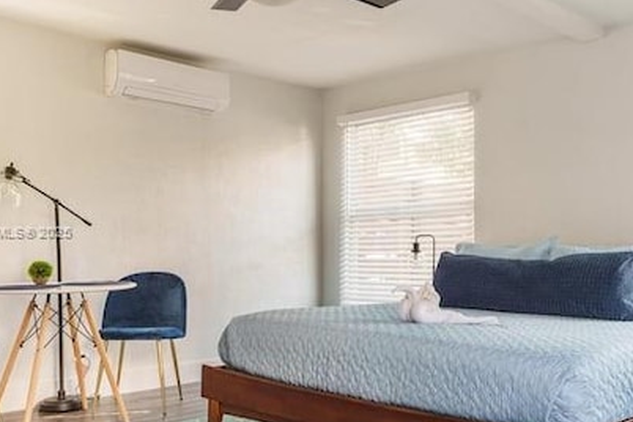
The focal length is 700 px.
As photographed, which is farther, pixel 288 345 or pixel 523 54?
pixel 523 54

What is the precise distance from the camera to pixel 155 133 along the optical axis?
518cm

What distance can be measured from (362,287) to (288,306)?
2.13 feet

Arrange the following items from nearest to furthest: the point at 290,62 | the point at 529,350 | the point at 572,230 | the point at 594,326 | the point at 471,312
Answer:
the point at 529,350 < the point at 594,326 < the point at 471,312 < the point at 572,230 < the point at 290,62

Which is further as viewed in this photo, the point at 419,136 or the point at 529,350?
the point at 419,136

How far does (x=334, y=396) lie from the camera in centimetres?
301

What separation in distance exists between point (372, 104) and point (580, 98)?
1852mm

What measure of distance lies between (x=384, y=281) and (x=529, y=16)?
249cm

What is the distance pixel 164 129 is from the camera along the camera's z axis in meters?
5.24

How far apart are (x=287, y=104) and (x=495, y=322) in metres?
3.41

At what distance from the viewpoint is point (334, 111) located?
20.4 feet

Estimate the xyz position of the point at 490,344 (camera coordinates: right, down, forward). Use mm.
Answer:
(654, 500, 2570)

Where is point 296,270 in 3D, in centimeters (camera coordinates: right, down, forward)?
(-17, 51, 606)

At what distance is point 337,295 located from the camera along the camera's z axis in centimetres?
609

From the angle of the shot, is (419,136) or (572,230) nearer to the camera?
(572,230)

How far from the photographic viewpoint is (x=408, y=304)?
3.20 metres

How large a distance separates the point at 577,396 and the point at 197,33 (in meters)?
3.45

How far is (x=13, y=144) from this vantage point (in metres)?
4.51

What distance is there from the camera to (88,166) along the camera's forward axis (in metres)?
4.84

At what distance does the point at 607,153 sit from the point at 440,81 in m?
1.49

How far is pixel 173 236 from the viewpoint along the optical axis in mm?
5255

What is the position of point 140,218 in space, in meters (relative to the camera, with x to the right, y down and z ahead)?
(-1.25, 0.05, 5.08)

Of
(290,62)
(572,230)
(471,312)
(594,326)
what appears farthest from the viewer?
(290,62)
